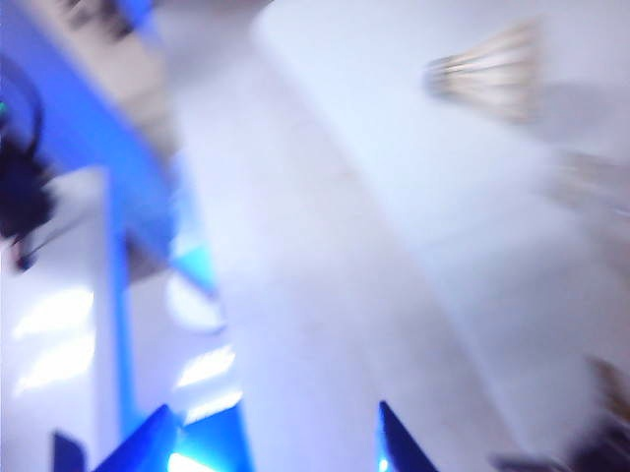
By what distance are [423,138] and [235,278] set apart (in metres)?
0.190

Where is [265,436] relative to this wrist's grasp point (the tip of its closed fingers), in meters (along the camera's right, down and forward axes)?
(-0.028, 0.099, 0.208)

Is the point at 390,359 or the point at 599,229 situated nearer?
the point at 599,229

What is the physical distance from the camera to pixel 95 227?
42.2cm

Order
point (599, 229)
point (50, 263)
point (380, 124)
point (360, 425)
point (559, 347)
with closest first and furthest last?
point (559, 347) → point (599, 229) → point (360, 425) → point (380, 124) → point (50, 263)

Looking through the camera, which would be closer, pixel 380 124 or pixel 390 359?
pixel 390 359

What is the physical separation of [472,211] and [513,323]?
0.257 feet

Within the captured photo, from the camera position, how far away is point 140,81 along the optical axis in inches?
78.23

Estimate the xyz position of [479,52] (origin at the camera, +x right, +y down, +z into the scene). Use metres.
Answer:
(0.133, -0.152, 0.375)

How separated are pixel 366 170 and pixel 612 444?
220 millimetres

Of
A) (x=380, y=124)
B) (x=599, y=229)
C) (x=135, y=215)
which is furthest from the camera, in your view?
(x=135, y=215)

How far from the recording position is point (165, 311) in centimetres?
126.3

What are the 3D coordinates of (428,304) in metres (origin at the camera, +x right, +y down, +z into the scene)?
(0.079, 0.051, 0.326)

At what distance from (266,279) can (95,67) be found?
2.222 meters

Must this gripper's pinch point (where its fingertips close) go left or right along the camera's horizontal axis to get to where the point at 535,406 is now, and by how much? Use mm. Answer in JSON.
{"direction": "right", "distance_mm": 116}

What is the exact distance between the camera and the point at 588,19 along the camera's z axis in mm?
367

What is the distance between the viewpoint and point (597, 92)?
323mm

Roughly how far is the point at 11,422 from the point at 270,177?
28.1 cm

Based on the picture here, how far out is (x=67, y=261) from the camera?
0.402m

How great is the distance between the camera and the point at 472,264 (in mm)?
275

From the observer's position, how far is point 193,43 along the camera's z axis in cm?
58.5

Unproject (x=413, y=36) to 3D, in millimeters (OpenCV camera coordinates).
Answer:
(85, -179, 407)

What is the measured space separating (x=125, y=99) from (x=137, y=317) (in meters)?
1.093

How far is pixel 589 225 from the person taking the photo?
0.885 ft

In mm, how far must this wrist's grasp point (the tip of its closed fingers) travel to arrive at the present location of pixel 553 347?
195

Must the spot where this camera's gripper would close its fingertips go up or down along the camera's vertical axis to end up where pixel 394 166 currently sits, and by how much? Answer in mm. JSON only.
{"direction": "up", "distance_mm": 87}

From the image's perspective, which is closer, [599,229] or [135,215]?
[599,229]
